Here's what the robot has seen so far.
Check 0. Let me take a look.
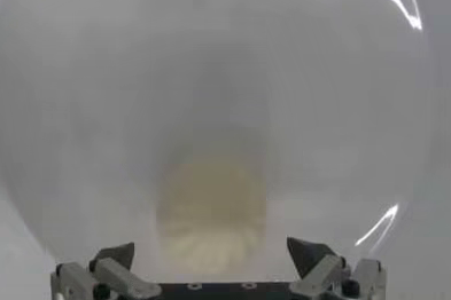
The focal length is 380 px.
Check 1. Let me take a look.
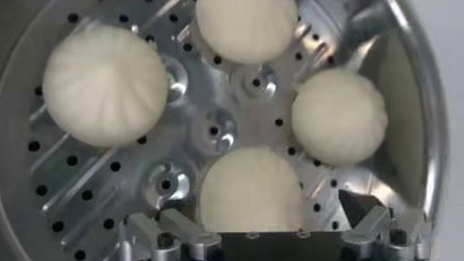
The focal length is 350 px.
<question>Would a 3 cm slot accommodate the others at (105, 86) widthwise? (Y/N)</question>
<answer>N</answer>
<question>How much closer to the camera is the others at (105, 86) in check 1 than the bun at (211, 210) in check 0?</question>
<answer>7.8 cm</answer>
